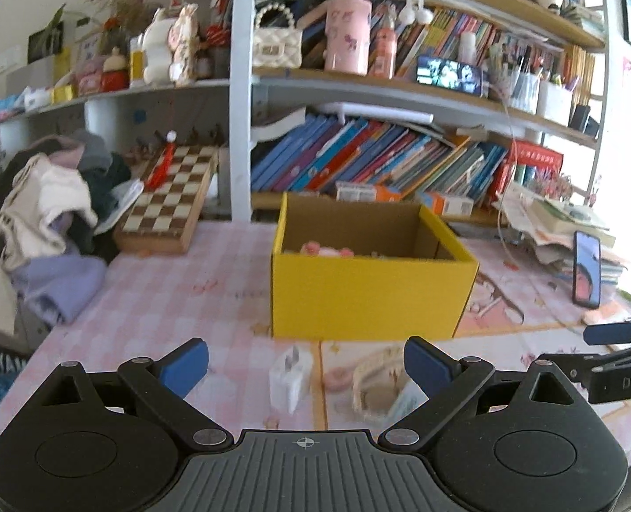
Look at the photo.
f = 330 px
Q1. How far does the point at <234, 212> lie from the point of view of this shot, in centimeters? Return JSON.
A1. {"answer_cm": 68.4}

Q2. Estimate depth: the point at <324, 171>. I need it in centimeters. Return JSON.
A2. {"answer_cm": 73.6}

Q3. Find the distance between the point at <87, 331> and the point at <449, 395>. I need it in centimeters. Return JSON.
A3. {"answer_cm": 44.0}

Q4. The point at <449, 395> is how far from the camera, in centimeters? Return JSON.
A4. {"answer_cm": 7.4}

